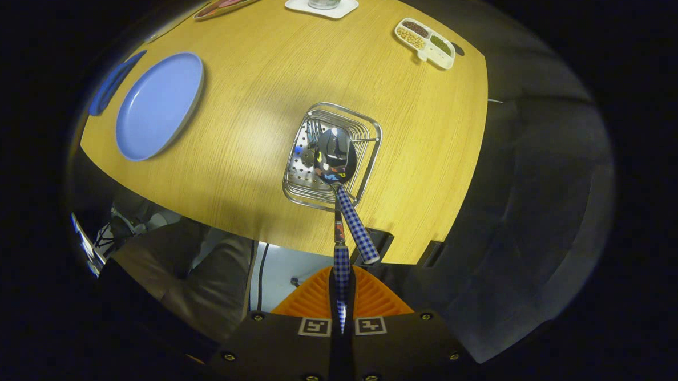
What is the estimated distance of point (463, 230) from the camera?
36.8cm

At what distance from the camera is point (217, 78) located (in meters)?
0.19

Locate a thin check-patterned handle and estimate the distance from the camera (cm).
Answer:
(340, 268), 12.3 cm

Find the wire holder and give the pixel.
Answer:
[299, 165]

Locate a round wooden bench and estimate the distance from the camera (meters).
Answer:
(271, 79), 0.217 meters

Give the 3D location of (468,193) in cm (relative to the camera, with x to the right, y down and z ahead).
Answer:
(29.3, 0.6, 35.1)

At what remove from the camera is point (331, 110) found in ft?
0.83

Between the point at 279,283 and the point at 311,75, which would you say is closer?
the point at 311,75

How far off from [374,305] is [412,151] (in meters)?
0.28

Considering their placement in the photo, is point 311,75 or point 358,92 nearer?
point 311,75

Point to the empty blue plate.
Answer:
(158, 106)

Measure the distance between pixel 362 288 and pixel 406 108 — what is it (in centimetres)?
30.6

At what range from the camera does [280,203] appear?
0.857 feet

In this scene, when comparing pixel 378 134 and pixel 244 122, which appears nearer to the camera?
pixel 244 122

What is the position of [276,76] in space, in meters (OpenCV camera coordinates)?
(-0.094, -0.195, 0.218)

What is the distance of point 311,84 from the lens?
23.4 centimetres

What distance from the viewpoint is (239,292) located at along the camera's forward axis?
14.39 inches

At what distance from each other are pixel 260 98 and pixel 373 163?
0.20m

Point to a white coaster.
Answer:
[338,12]

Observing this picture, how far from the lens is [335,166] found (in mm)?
180

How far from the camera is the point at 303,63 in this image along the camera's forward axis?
22.1 centimetres

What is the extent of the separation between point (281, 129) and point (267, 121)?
25 mm
